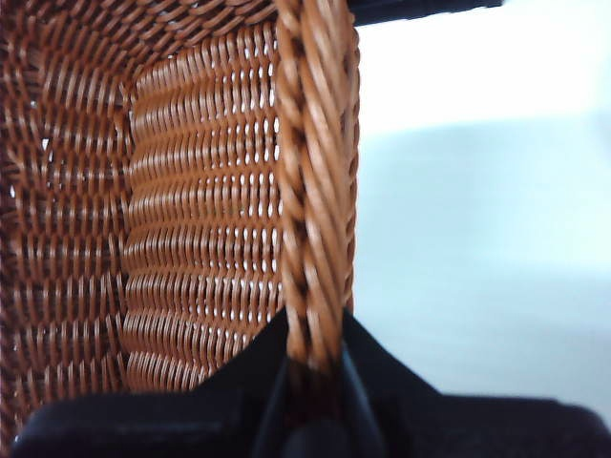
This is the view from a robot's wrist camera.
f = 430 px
- If you measured straight from the point at (238,337) to the brown wicker basket @ (192,219) with a ruler, what would you get? Round it.
- approximately 7 centimeters
- Camera-to-point at (22,308) range? Round it.
- approximately 23 centimeters
- How far into the scene is the brown wicker basket @ (192,219), counting from the camera? Round it.
- approximately 23 centimeters
- Is it the case that the point at (238,337) is closer to the camera than the point at (475,34)? Write 1 for yes and 0 for no.
- 1
- I want the one farther from the camera, the point at (515,440) or the point at (297,369).
- the point at (297,369)
- depth of the point at (142,239)
Round it.
- approximately 26 centimeters
- Estimate the real-world distance between the point at (22,308) and the point at (387,224). Round it.
- approximately 27 centimeters
- Estimate the camera's range to the point at (387,224). Round it.
- approximately 38 centimeters
